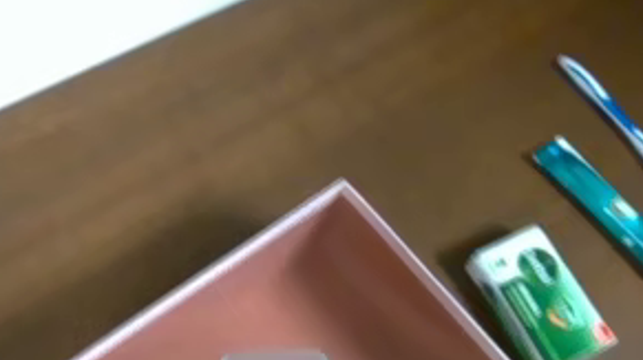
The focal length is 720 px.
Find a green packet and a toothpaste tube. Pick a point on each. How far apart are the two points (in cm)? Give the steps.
Green packet: pixel (557, 330), depth ≈ 45.0 cm
Toothpaste tube: pixel (562, 164), depth ≈ 53.0 cm
Gap across the image ≈ 11.2 cm
Depth gap = 53.0 − 45.0 = 8.0 cm
Total distance = √(gap across the image² + depth gap²) = √(11.2² + 8.0²) = 13.8 cm
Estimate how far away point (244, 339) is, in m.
0.458
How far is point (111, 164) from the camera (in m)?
0.512
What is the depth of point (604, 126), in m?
0.563
